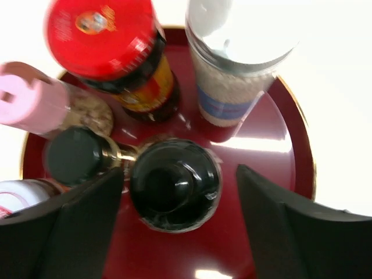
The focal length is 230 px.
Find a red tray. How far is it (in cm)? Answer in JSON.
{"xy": [268, 169], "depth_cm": 24.0}
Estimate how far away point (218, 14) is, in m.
0.105
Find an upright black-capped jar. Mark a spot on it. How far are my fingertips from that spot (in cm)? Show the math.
Where the fingertips would meet: at (179, 170), depth ≈ 14.9 cm
Upright black-capped jar: at (174, 195), depth ≈ 10.4 cm
Forward = object depth − fingertip depth = 10.4 − 14.9 = -4.5 cm
Right of the fingertips ≈ -0.1 cm
Down from the fingertips ≈ 0.5 cm
Total distance = √(forward² + right² + down²) = √((-4.5)² + (-0.1)² + 0.5²) = 4.5 cm
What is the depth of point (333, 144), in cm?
24.1
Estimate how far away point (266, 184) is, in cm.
10.6
